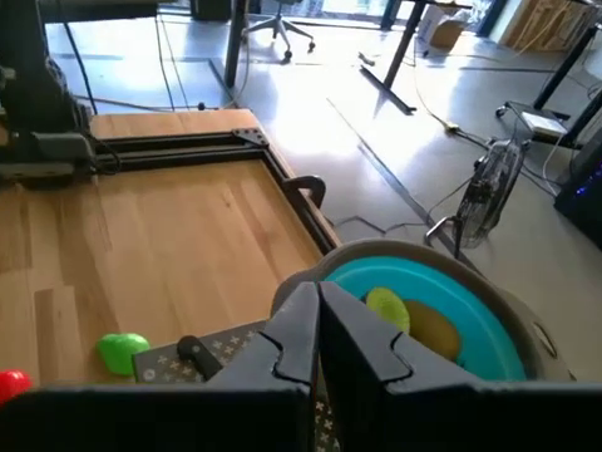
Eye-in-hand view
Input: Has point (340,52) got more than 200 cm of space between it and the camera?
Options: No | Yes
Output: Yes
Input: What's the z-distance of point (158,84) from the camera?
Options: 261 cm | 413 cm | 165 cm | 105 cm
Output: 261 cm
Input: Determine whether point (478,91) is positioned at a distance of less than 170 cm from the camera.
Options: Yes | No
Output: No
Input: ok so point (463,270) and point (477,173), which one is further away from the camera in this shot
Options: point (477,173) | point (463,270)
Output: point (477,173)
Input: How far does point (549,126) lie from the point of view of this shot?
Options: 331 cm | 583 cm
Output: 331 cm
